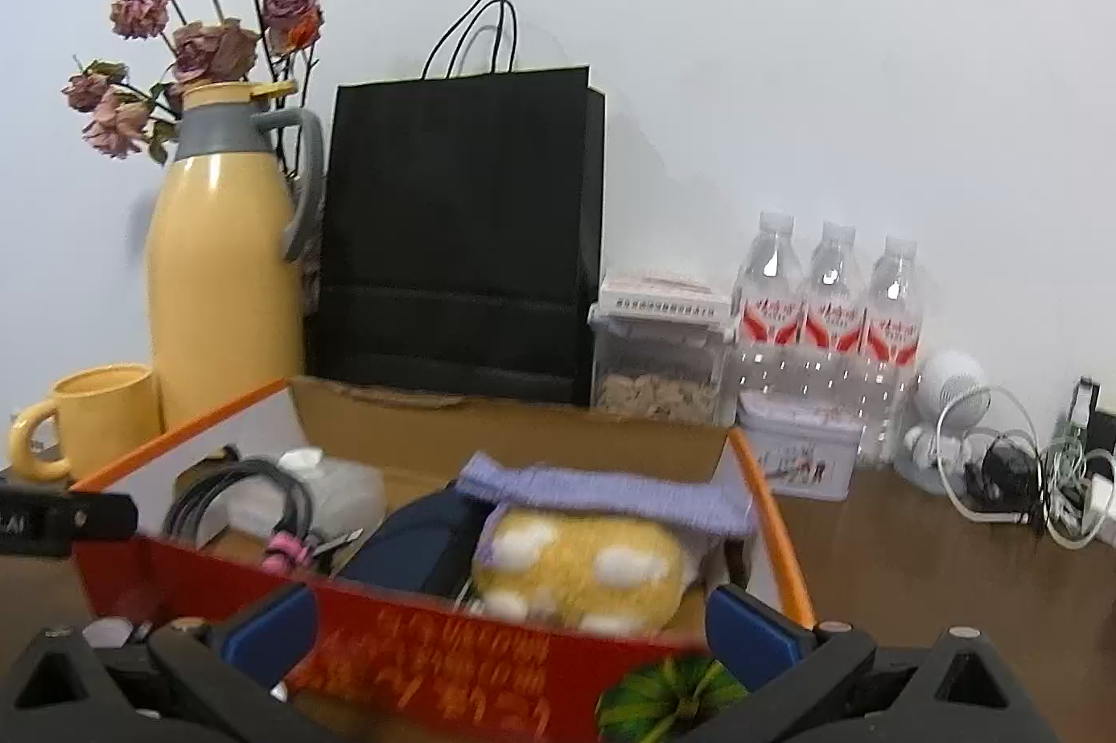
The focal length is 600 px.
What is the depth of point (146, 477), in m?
0.283
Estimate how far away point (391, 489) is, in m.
0.415
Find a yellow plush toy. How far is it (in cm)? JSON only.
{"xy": [608, 576], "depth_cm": 24.7}
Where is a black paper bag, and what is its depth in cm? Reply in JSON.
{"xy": [461, 252], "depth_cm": 49.2}
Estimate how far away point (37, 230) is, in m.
0.788
